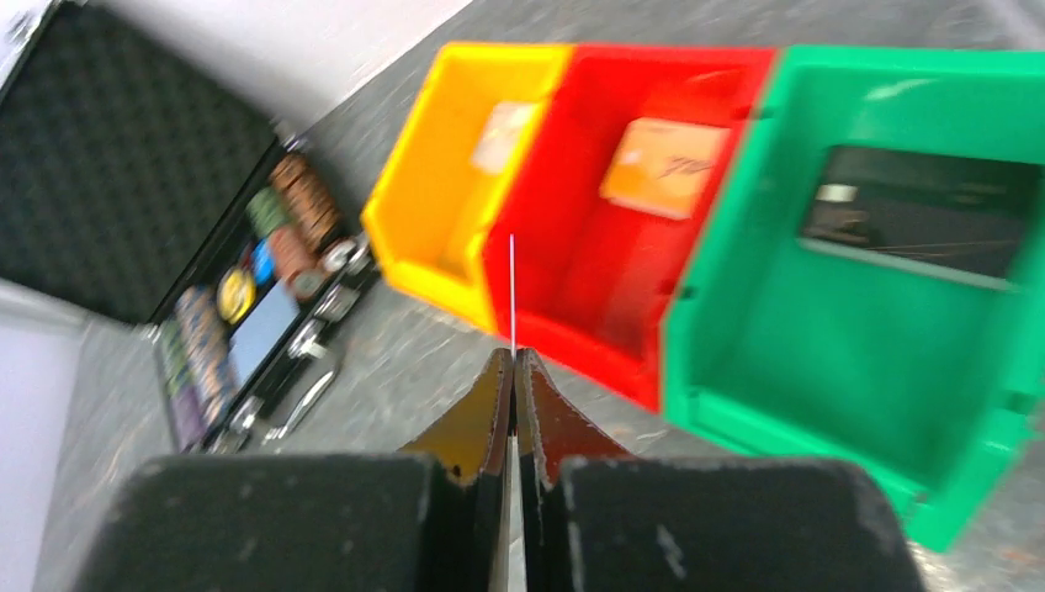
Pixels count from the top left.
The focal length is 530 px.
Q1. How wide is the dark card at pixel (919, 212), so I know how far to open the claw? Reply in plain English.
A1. 5.6 cm, roughly.

